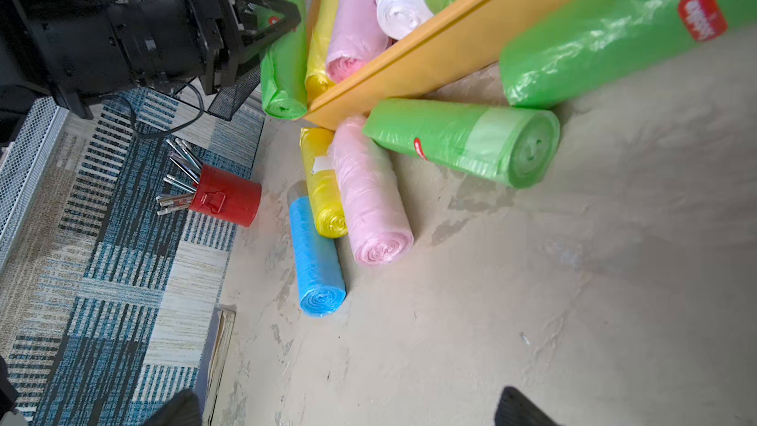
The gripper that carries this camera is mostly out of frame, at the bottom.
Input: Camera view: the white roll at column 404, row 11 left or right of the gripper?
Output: Right
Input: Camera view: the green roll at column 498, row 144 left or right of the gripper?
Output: Right
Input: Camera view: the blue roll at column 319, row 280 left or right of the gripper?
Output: Left
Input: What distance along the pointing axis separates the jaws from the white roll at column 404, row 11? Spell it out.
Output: Eight inches
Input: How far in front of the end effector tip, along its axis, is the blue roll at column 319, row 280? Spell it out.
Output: Seven inches
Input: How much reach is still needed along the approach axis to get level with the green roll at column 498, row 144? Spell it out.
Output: Four inches
